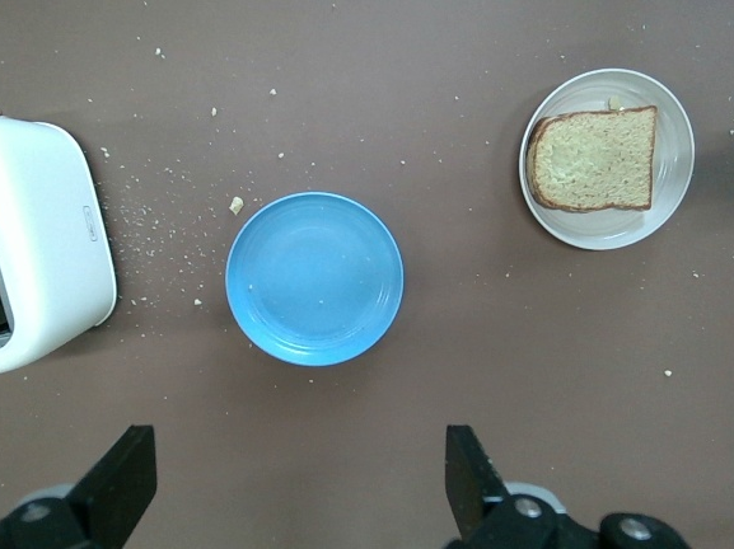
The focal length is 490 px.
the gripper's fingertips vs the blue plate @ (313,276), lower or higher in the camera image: lower
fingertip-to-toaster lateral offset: 25 centimeters to the left
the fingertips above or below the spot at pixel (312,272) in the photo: below
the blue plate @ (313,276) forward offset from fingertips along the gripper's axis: 40 centimeters
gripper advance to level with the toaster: 24 centimeters
